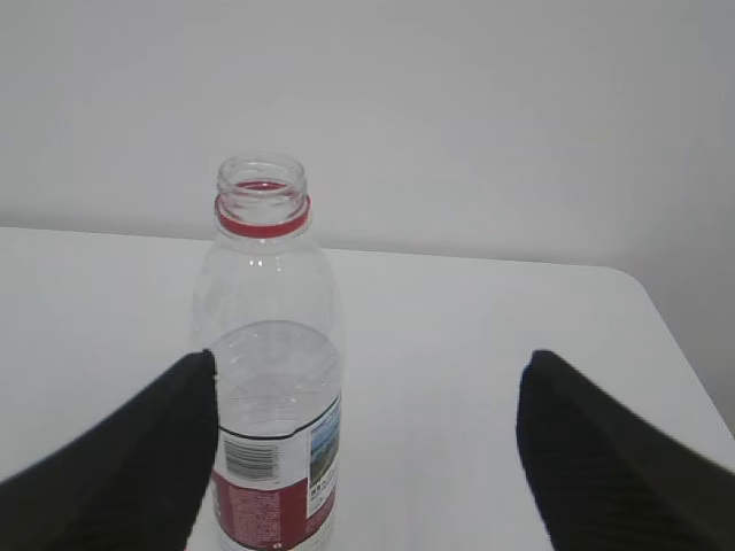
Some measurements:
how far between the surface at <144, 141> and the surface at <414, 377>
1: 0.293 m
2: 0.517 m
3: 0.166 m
1
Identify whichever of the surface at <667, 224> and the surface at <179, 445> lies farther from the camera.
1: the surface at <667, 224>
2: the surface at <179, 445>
1
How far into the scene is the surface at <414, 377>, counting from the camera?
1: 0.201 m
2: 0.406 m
2
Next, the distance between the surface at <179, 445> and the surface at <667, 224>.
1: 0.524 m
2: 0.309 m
1
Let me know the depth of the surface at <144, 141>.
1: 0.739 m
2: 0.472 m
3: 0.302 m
2
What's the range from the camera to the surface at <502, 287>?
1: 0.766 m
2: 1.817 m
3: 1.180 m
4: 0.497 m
4
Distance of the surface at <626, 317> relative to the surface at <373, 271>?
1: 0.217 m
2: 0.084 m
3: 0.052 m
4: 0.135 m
1
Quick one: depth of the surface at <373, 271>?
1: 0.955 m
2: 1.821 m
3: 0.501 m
3
